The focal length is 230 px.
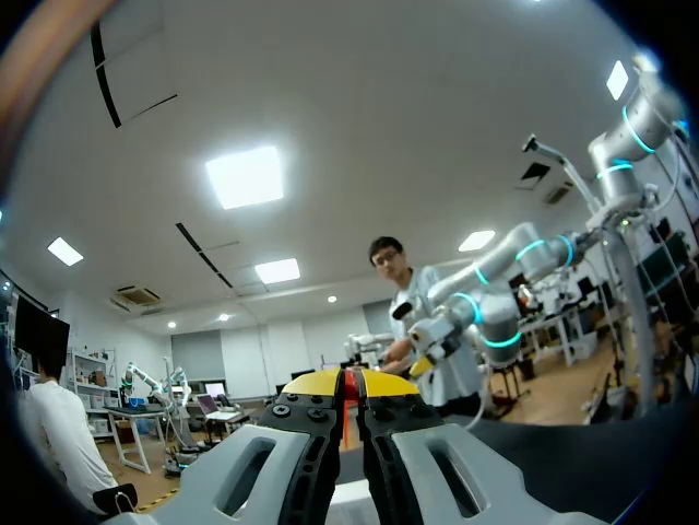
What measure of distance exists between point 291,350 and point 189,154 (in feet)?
14.164

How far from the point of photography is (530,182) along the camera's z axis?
8.736ft

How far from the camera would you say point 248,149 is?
148.5cm

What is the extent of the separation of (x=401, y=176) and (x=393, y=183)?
111mm

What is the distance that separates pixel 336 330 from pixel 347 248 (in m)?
2.413

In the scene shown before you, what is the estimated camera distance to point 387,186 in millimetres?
2331

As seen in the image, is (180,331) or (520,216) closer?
(520,216)

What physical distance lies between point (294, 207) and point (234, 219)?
64.5 centimetres

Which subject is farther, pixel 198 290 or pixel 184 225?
pixel 198 290

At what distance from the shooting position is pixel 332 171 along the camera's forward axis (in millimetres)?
1957

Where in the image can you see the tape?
(352,385)

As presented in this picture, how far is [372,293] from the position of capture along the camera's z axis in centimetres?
501.7

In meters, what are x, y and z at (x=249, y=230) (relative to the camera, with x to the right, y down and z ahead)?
(-1.155, -0.443, 2.333)

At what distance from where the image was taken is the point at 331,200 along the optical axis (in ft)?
7.598

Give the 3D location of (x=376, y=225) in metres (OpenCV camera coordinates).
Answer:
(0.279, -0.580, 2.963)

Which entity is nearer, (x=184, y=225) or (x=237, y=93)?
(x=237, y=93)

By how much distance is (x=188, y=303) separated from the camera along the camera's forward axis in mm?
3419

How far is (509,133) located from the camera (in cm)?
179.4
